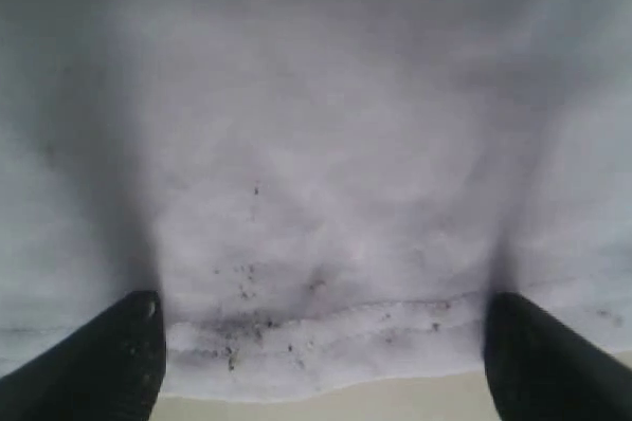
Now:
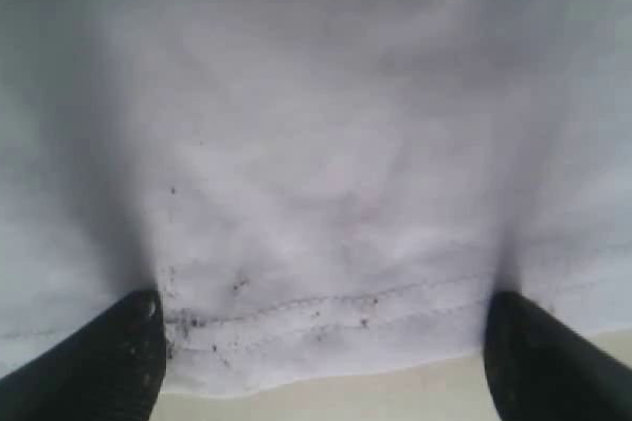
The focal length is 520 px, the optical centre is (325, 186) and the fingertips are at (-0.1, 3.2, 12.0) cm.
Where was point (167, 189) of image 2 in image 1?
[250, 189]
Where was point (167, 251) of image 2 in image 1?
[247, 249]
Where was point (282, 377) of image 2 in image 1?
[352, 377]
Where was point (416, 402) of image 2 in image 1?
[477, 405]
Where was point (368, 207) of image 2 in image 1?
[445, 215]
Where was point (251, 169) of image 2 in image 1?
[333, 173]
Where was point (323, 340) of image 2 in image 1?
[392, 343]
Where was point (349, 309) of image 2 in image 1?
[421, 313]
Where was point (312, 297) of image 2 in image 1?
[384, 300]
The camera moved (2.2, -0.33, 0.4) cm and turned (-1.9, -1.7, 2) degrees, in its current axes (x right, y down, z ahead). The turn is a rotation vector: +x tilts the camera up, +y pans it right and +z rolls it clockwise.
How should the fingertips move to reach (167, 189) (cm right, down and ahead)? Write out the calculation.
In image 1: (250, 189)
Lens distortion: small
Without the rotation = (250, 189) rotated by (1.9, 1.7, -2) degrees = (266, 174)
Disparity in x = 266 - 167 = 99 px
Pixels from centre = 266 - 325 = -59 px
Depth = (focal length * move right - pixels from centre * move ahead) / disparity = (520 * 2.2 - (-59) * 0.4) / 99 = (1144 - (-23.6)) / 99 = 1167.6 / 99 = 11.8 cm
Right of the camera = (x - centre x) * depth / focal length = (167 - 325) * 11.8 / 520 = -3.6 cm
Down from the camera = (y - centre y) * depth / focal length = (189 - 186) * 11.8 / 520 = 0.1 cm
From the fingertips = (right, down, depth) - fingertips = (-3.6, 0.1, 11.8) - (-0.1, 3.2, 12.0) = (-3.5, -3.1, -0.2) cm
Between the fingers? no
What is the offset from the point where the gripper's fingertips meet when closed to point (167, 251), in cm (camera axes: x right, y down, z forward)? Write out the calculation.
In image 1: (247, 249)
Lens distortion: small
Without the rotation = (247, 249) rotated by (1.9, 1.7, -2) degrees = (265, 234)
Disparity in x = 265 - 167 = 98 px
Pixels from centre = 265 - 325 = -60 px
Depth = (focal length * move right - pixels from centre * move ahead) / disparity = (520 * 2.2 - (-60) * 0.4) / 98 = (1144 - (-24)) / 98 = 1168 / 98 = 11.9 cm
Right of the camera = (x - centre x) * depth / focal length = (167 - 325) * 11.9 / 520 = -3.6 cm
Down from the camera = (y - centre y) * depth / focal length = (251 - 186) * 11.9 / 520 = 1.5 cm
From the fingertips = (right, down, depth) - fingertips = (-3.6, 1.5, 11.9) - (-0.1, 3.2, 12.0) = (-3.5, -1.7, -0.1) cm
Between the fingers? maybe
